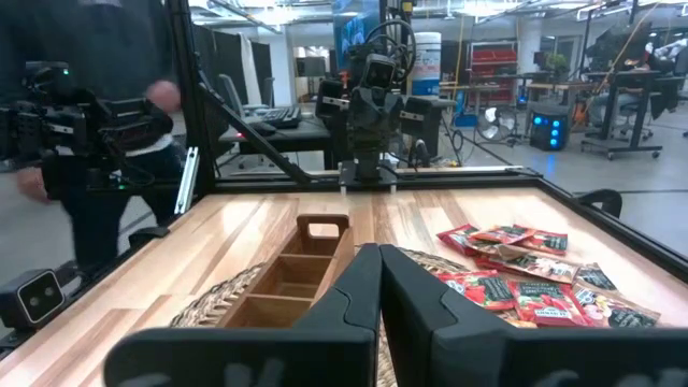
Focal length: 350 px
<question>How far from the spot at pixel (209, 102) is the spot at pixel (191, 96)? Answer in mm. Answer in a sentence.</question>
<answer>A string stretched from the spot at pixel (191, 96) to the spot at pixel (209, 102) would measure 35 mm.</answer>
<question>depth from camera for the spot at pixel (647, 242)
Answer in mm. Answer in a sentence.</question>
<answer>The spot at pixel (647, 242) sits 461 mm from the camera.</answer>
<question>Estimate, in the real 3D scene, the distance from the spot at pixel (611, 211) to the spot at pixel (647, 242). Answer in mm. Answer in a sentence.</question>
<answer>In the real scene, the spot at pixel (611, 211) and the spot at pixel (647, 242) are separated by 164 mm, point to point.</answer>
